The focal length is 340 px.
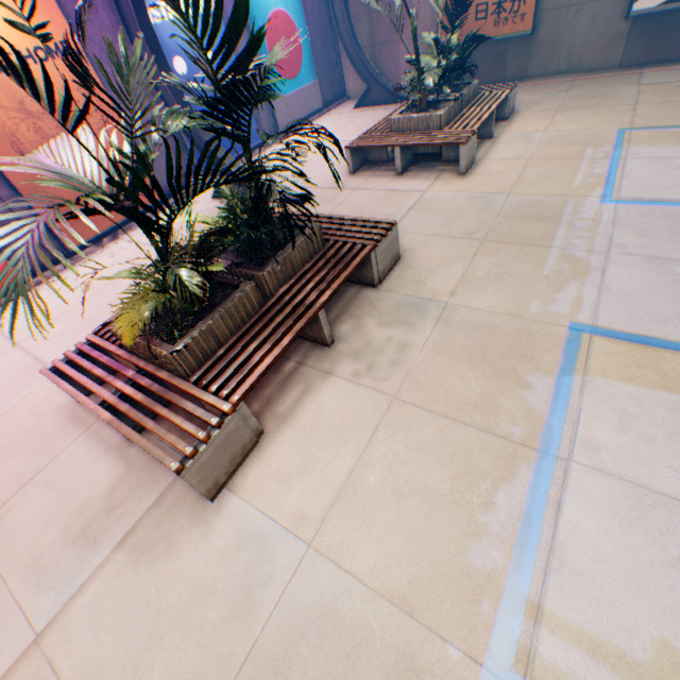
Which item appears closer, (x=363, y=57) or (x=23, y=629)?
(x=23, y=629)

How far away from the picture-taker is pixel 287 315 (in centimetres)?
369

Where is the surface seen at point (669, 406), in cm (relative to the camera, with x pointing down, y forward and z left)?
(54, 279, -270)

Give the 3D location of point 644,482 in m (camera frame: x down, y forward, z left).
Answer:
(1.03, 2.45, -2.19)

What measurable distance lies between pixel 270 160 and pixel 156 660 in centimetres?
401

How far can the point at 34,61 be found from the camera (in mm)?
6195

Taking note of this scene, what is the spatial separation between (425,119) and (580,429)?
668 cm

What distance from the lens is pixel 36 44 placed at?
616 cm

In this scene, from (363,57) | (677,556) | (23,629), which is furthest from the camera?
(363,57)

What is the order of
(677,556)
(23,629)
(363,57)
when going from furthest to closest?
(363,57)
(23,629)
(677,556)

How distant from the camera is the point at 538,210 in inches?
206

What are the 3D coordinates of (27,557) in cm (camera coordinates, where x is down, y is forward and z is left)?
(191, 299, 275)

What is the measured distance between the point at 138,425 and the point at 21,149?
643cm

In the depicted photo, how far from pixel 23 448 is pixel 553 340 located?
597 cm

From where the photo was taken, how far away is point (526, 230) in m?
4.94

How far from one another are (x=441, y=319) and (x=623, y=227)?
2.90 m

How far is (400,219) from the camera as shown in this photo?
5938mm

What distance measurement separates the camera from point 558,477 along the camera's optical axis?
2.58m

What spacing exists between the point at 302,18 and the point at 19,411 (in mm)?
13305

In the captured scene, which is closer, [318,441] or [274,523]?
[274,523]

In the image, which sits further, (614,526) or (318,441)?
(318,441)

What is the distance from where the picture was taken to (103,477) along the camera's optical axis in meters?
3.42

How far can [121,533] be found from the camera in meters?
2.97
